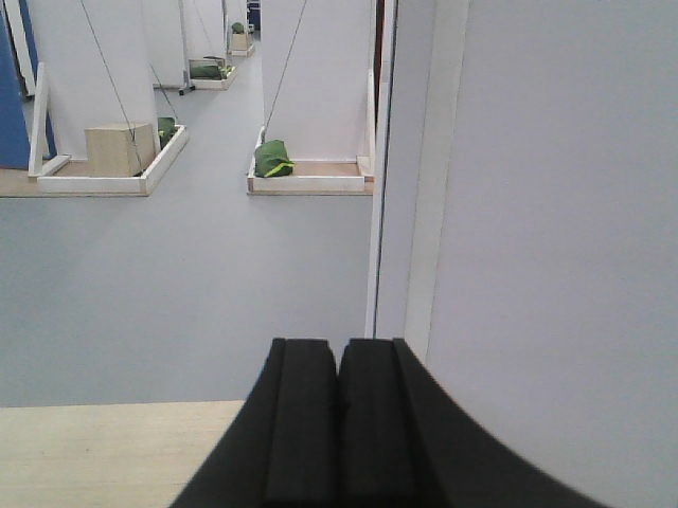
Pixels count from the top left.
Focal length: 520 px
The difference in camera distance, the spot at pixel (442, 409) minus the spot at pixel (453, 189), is -433 millimetres.
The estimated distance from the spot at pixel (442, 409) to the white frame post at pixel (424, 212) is 446 millimetres.
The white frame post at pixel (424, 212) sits 525 millimetres from the camera.
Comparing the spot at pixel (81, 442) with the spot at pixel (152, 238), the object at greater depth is the spot at pixel (152, 238).
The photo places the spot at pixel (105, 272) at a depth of 1973 millimetres.
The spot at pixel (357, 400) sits 91 millimetres from the camera.
